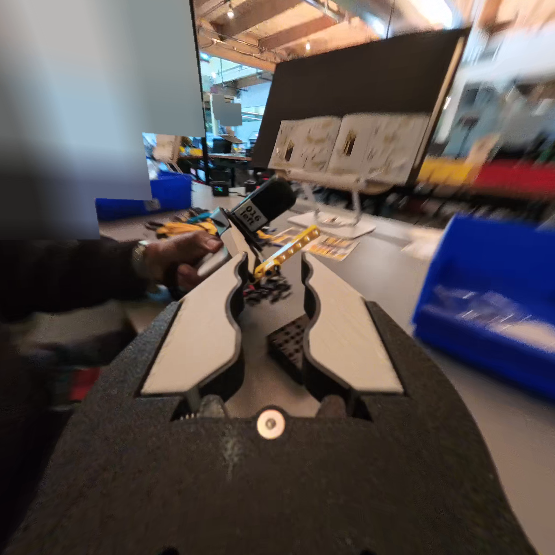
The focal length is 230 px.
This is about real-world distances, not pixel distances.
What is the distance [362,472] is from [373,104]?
2.123ft

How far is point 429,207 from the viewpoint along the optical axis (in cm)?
371.3

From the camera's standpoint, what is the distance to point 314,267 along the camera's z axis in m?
0.118

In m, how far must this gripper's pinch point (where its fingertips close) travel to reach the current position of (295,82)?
0.694

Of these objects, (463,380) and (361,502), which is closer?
(361,502)

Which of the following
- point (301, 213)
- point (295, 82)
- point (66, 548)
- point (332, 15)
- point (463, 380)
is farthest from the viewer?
point (332, 15)

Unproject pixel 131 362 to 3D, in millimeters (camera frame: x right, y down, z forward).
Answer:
(-44, 25, 70)

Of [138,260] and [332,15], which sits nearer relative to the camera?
[138,260]

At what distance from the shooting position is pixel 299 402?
0.699ft

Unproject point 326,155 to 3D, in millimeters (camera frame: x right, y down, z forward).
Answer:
(120, -296, 565)

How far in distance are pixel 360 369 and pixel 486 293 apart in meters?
0.466

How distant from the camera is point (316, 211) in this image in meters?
0.742

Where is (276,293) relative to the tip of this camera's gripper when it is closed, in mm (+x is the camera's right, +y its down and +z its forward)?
(-1, 39, 211)

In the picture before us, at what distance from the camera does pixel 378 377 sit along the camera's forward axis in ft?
0.218

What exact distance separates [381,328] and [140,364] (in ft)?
0.259

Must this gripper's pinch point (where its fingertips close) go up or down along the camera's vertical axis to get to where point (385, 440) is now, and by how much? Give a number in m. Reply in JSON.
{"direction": "down", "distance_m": 0.049}

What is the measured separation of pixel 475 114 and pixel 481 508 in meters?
6.235

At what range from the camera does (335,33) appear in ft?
16.005

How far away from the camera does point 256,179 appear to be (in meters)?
2.829

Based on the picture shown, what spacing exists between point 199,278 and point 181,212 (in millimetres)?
562

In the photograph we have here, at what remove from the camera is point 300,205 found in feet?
2.993

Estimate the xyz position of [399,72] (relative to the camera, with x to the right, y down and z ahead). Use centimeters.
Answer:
(25.1, -41.9, 47.7)

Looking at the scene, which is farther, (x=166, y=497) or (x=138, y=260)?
(x=138, y=260)

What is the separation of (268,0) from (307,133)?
20.666 feet

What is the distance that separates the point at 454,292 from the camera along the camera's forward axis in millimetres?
391

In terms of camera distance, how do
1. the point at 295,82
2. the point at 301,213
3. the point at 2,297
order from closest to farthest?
the point at 2,297, the point at 295,82, the point at 301,213

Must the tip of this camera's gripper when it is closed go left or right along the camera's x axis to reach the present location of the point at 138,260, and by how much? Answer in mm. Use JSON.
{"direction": "left", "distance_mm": 181}
